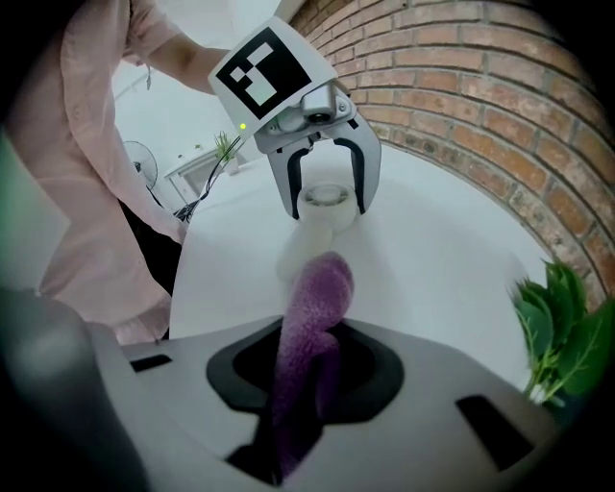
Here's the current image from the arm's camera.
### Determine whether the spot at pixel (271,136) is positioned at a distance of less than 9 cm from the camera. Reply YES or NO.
NO

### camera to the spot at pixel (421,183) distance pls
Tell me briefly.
23.2 cm or so.

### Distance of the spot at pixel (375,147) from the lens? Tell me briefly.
Approximately 12.0 cm.

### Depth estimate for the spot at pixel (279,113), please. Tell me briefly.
10.2 cm or so.

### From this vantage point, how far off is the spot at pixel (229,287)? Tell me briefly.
About 14.4 cm from the camera.

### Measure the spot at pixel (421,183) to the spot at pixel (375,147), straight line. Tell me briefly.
Close to 19.3 cm.

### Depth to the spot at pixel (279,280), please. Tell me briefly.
About 14.3 cm from the camera.

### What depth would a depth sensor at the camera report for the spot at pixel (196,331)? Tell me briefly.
Around 11.2 cm.

